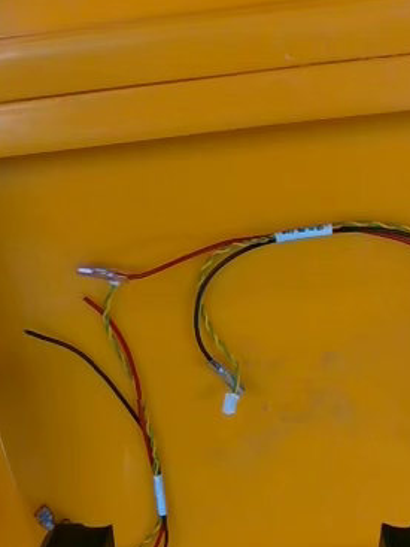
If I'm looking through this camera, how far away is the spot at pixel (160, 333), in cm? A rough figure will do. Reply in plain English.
The range from the camera to the spot at pixel (160, 333) is 27 cm.
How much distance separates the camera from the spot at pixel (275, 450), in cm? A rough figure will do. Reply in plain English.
The camera sees the spot at pixel (275, 450) at a depth of 29 cm.
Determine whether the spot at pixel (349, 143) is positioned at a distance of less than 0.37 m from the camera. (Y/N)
Y
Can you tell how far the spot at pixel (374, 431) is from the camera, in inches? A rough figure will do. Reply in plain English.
From the viewpoint of this photo, the spot at pixel (374, 431) is 11 in away.
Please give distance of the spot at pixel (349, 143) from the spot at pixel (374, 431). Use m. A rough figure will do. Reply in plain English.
The spot at pixel (349, 143) and the spot at pixel (374, 431) sit about 0.14 m from each other.
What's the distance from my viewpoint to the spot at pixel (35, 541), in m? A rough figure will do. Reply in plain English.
The spot at pixel (35, 541) is at a depth of 0.32 m.
